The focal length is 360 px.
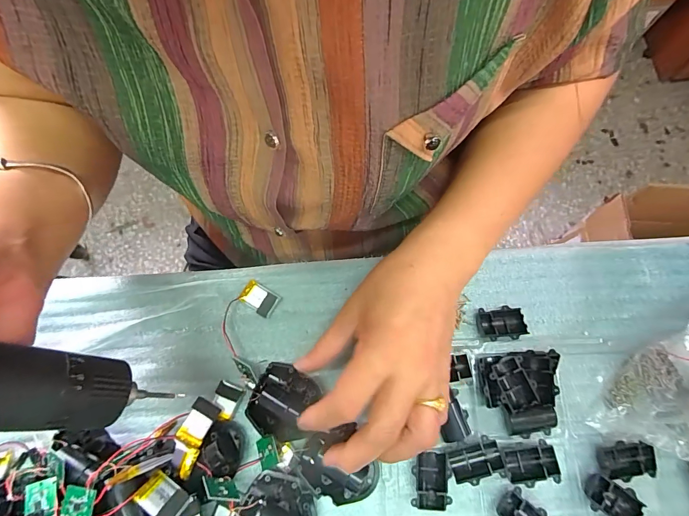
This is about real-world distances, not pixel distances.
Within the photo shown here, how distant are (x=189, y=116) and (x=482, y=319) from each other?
0.263 metres

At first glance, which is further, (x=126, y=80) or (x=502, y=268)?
(x=502, y=268)

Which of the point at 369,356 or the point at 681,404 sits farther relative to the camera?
the point at 681,404

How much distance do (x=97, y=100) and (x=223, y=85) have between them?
0.072m

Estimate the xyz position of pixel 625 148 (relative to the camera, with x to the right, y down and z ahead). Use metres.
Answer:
(0.938, -0.367, 1.204)

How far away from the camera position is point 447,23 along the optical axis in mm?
172

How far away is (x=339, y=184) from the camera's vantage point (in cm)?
23.2

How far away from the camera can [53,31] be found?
0.182 m

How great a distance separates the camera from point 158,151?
22.1 centimetres

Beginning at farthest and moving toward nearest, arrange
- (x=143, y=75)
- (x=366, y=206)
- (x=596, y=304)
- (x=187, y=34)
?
(x=596, y=304) → (x=366, y=206) → (x=143, y=75) → (x=187, y=34)

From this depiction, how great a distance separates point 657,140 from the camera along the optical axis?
117.5cm

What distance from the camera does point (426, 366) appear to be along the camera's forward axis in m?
0.221

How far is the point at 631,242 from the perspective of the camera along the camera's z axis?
0.325 metres

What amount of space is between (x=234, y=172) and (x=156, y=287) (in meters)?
0.161

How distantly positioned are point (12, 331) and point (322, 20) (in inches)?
7.90

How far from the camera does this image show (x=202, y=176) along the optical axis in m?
0.241

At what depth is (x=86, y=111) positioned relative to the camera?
0.662 feet

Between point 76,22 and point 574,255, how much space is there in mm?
388

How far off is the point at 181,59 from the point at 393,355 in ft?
0.627

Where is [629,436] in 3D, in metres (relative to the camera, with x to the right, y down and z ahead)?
(0.212, 0.133, 0.269)

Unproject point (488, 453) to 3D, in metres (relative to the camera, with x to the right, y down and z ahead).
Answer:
(0.107, 0.146, 0.271)

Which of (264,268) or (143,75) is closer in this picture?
(143,75)

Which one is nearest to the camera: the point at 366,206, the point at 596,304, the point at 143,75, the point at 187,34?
the point at 187,34
